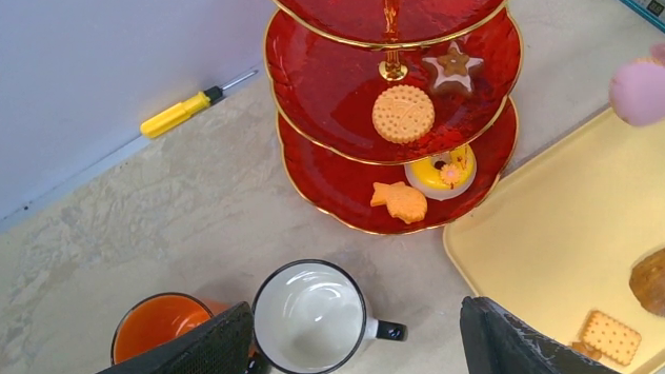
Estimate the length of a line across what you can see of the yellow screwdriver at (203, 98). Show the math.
True span ≈ 14.3 cm
Endpoints: (142, 134), (255, 70)
Span in the image = √((255 − 142)² + (134 − 70)²) = 130 px
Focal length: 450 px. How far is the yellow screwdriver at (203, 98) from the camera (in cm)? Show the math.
Depth = focal length × true span ÷ span in the image = 450 × 14.3 ÷ 130 = 49.5 cm
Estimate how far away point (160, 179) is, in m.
0.48
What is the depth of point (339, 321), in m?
0.42
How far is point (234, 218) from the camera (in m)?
0.47
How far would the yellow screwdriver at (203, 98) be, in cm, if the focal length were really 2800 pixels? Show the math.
Depth = focal length × true span ÷ span in the image = 2800 × 14.3 ÷ 130 = 308.0 cm
